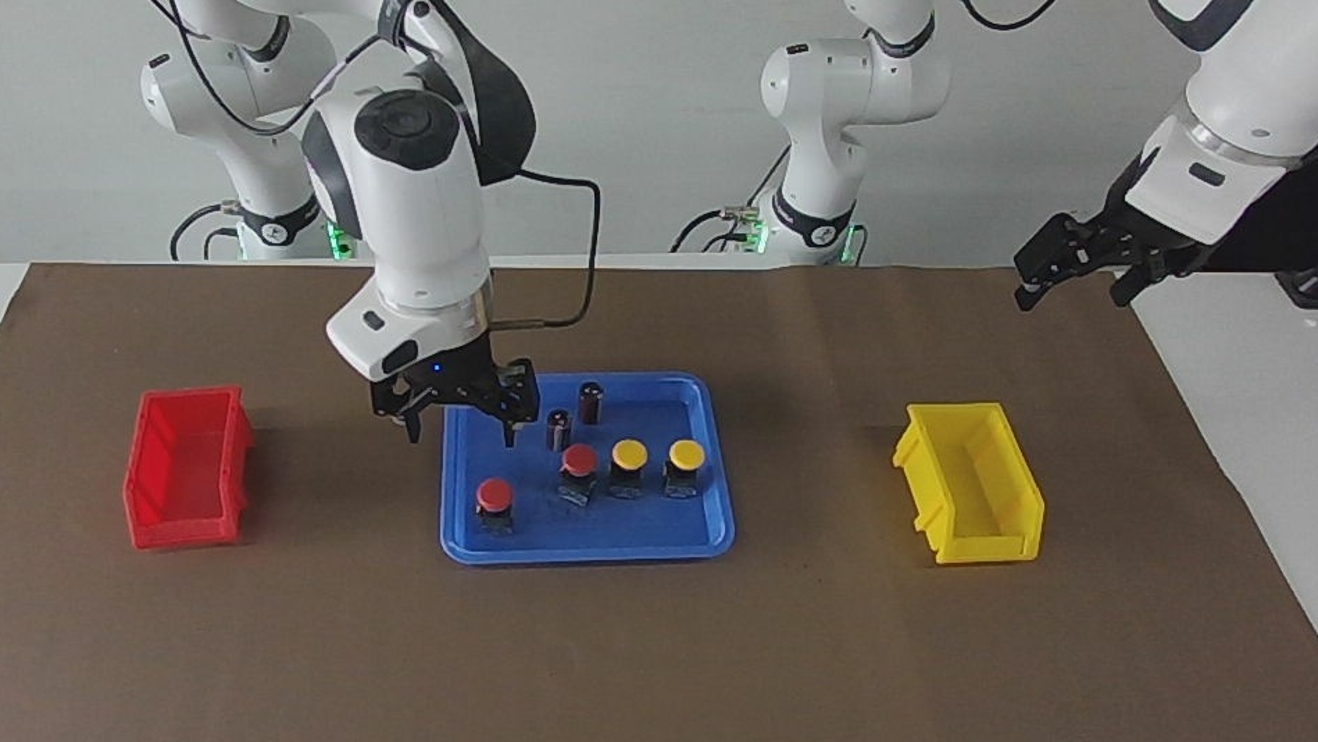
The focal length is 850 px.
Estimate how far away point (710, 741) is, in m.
0.857
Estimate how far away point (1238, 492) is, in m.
1.044
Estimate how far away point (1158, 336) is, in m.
1.189
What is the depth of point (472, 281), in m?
0.632
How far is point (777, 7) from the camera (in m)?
1.591
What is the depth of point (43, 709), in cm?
86.0
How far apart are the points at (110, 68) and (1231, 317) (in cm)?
192.9
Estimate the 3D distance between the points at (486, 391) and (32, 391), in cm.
69.2
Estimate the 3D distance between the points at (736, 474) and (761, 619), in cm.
18.2
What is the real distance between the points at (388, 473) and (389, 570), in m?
0.129
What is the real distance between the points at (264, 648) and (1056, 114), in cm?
188.1
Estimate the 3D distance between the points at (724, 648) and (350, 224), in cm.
58.5
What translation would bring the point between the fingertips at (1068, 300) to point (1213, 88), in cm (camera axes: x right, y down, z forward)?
-3.0, -10.9, -20.4
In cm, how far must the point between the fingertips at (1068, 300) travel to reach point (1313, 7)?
30.3
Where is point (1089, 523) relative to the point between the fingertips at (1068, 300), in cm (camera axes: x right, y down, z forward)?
17.3, 22.6, 24.2
